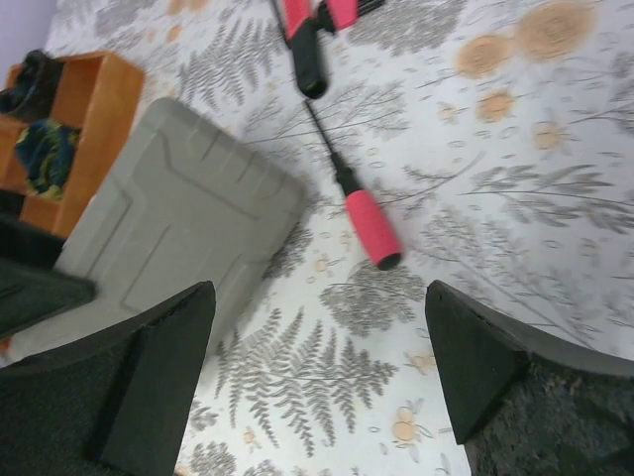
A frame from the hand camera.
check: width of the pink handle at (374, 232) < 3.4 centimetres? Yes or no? yes
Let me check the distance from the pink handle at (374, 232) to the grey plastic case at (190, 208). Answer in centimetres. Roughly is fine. It's about 12 centimetres.
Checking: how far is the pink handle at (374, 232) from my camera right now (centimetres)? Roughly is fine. The depth is 25 centimetres.
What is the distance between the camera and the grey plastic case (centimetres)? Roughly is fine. 25 centimetres or so.
